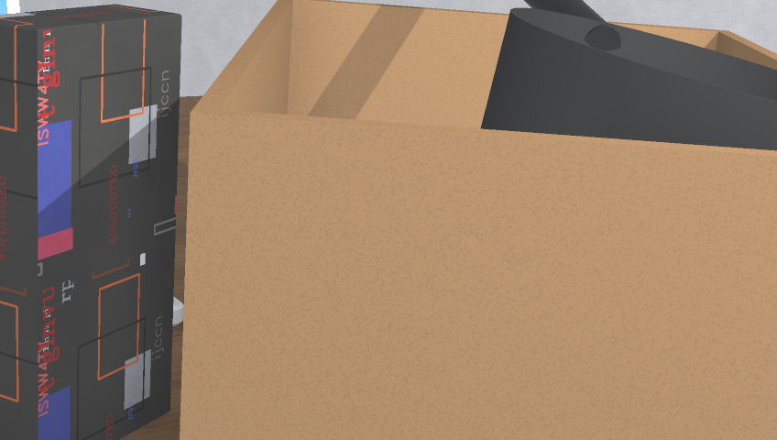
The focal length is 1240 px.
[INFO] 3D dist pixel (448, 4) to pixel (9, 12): 95.7 in
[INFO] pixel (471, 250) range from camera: 17.7 in
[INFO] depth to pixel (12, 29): 18.4 in
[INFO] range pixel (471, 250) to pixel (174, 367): 9.8 in
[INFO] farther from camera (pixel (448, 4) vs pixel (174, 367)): pixel (448, 4)
